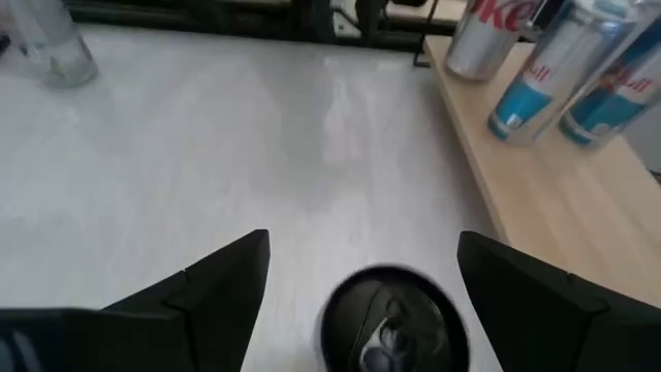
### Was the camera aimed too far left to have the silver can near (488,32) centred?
yes

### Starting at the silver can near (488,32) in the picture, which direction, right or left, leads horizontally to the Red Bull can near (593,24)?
right

